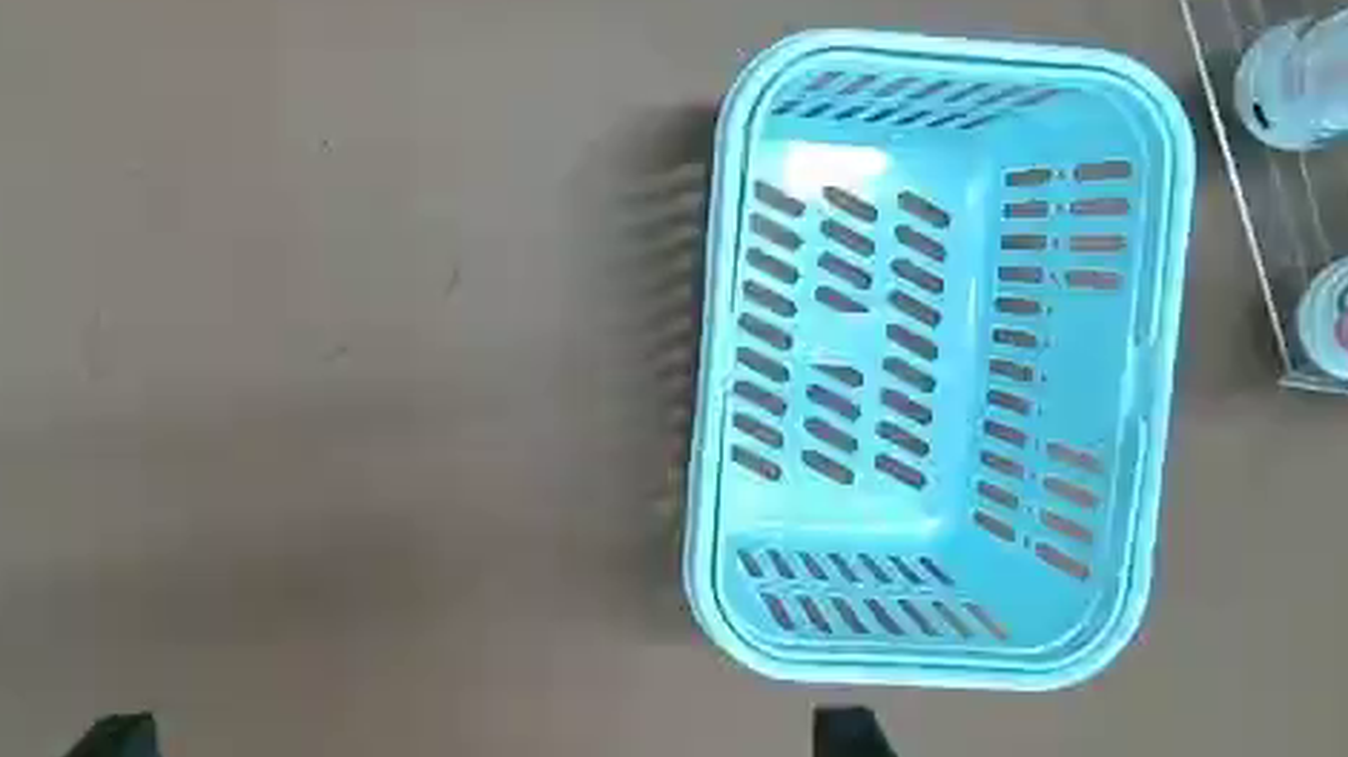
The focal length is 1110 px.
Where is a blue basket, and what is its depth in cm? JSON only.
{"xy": [950, 222], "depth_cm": 60.8}
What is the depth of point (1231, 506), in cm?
63.1
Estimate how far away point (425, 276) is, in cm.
60.0
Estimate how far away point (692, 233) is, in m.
0.604
